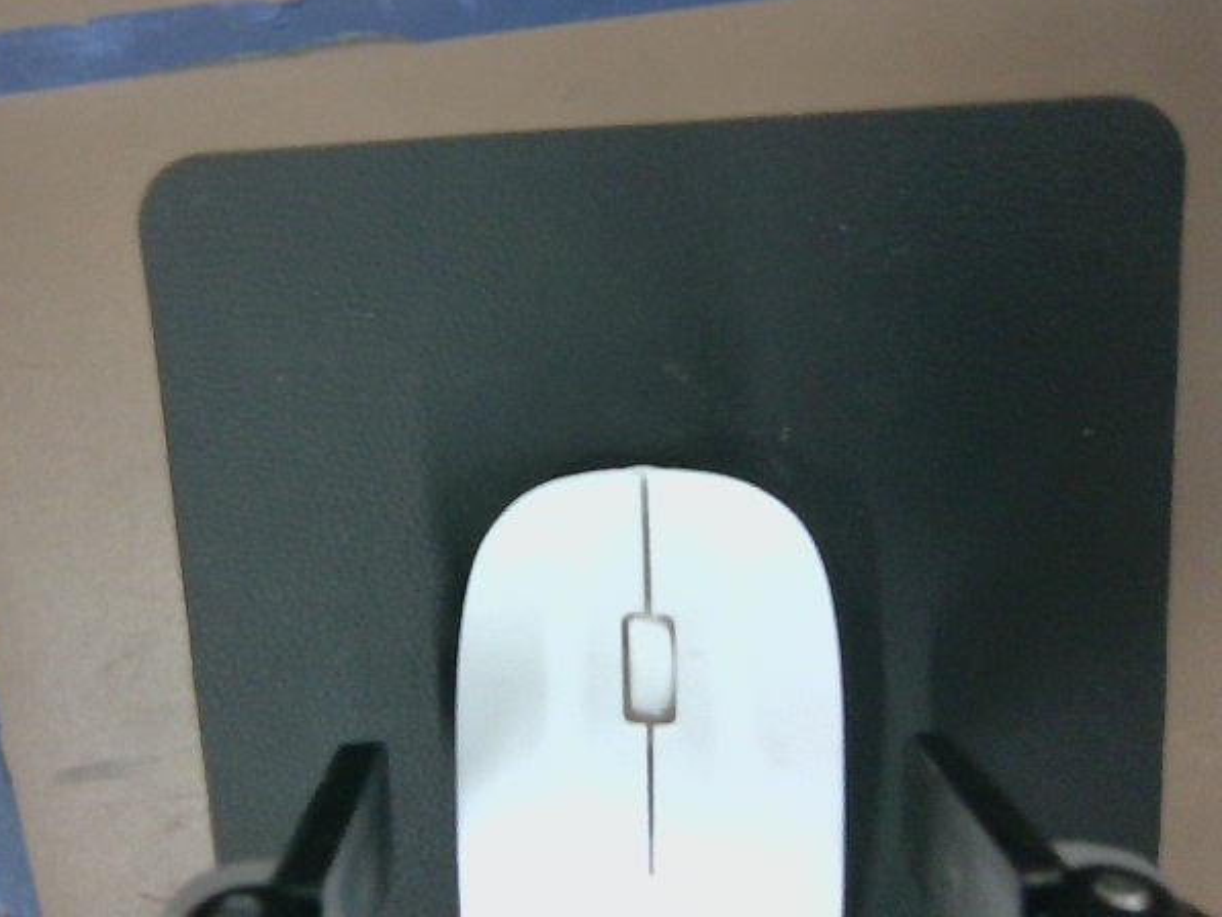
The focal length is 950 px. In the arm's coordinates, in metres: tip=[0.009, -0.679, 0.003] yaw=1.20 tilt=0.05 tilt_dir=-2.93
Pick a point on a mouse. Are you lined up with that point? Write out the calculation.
Mouse: at (651, 696)
Going straight down, the gripper lands at: (641, 768)
Offset right in the image: about 0.001 m
Offset up in the image: about 0.019 m
Image right, in the arm's axes = (cos(yaw), sin(yaw)) = (cos(1.20), sin(1.20)) = (0.362, 0.932)
Image up, in the arm's axes = (-sin(yaw), cos(yaw)) = (-0.932, 0.362)
Move = offset right * image right + offset up * image up = 0.001 * (0.362, 0.932) + 0.019 * (-0.932, 0.362) = (-0.017, 0.008) m
Goal = tip + move = (0.009, -0.679) + (-0.017, 0.008) = (-0.008, -0.671) m
Distance to move = sqrt((-0.017)^2 + 0.008^2) = 0.019 m
Lined up (within 0.02 m)? 0.019 < 0.02, so yes
